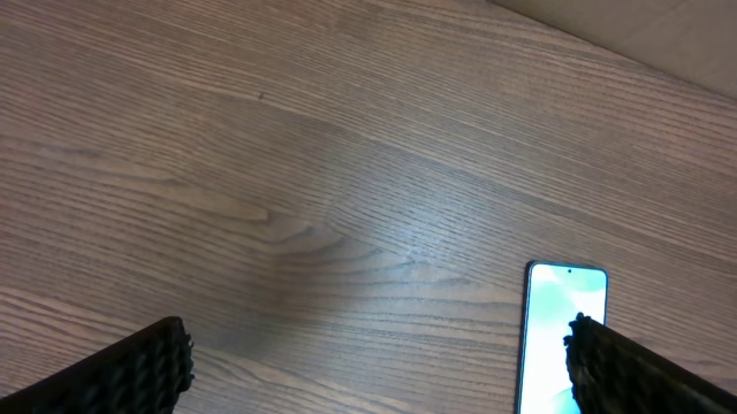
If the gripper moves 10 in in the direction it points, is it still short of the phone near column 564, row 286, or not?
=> No.
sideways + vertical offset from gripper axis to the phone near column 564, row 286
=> Right: 17.5 cm; down: 13.8 cm.
